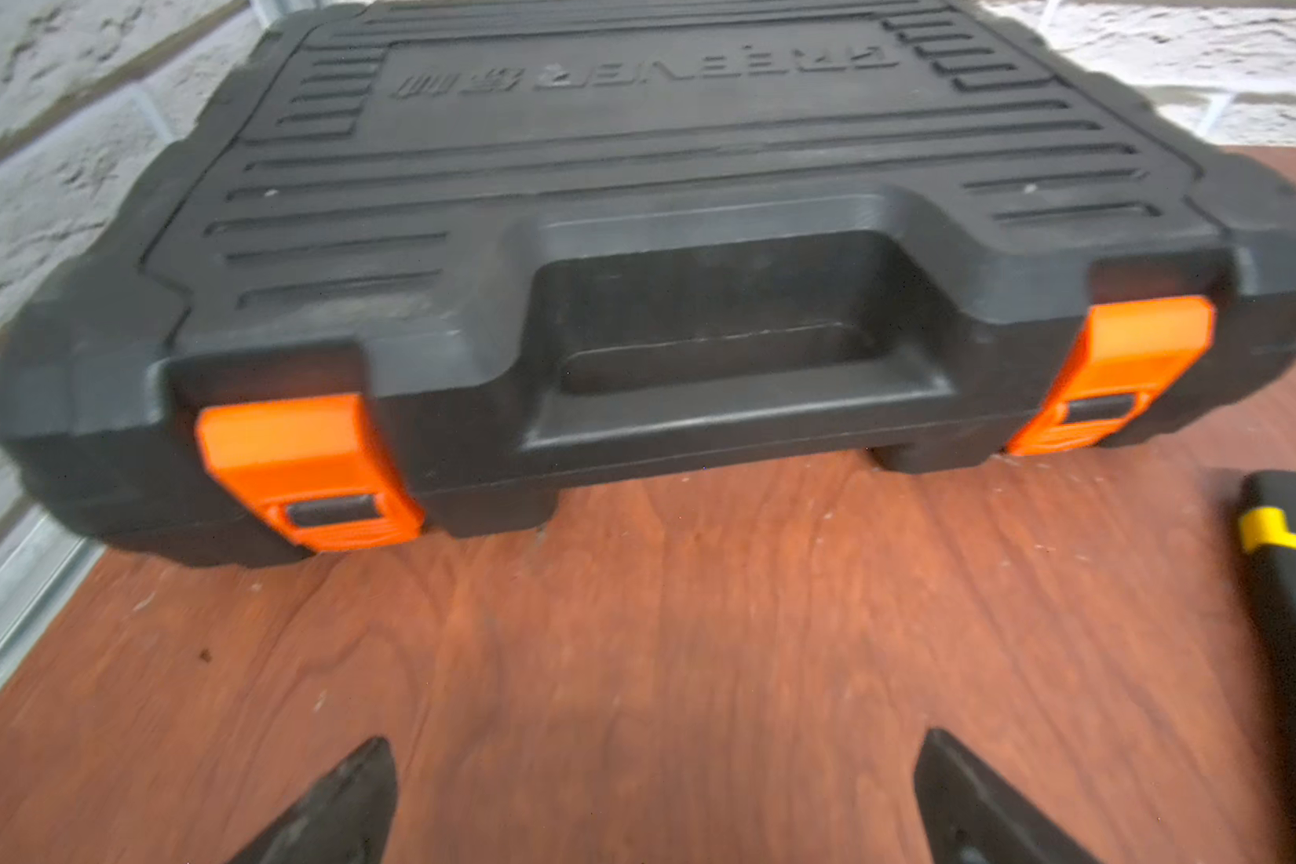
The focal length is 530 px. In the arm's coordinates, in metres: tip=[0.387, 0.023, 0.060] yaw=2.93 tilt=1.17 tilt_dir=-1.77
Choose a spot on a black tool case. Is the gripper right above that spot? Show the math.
Black tool case: at (654, 210)
Where the gripper would land: (667, 801)
Offset right in the image ≈ -0.001 m
Offset up in the image ≈ 0.125 m
Image right, in the arm's axes = (cos(yaw), sin(yaw)) = (cos(2.93), sin(2.93)) = (-0.978, 0.210)
Image up, in the arm's axes = (-sin(yaw), cos(yaw)) = (-0.210, -0.978)
Move = offset right × image right + offset up × image up = -0.001 × (-0.978, 0.210) + 0.125 × (-0.210, -0.978) = (-0.025, -0.122) m
Goal = tip + move = (0.387, 0.023) + (-0.025, -0.122) = (0.362, -0.099) m
Distance to move = √((-0.025)² + (-0.122)²) = 0.125 m
Lined up (within 0.02 m)? 0.125 ≥ 0.02, so no
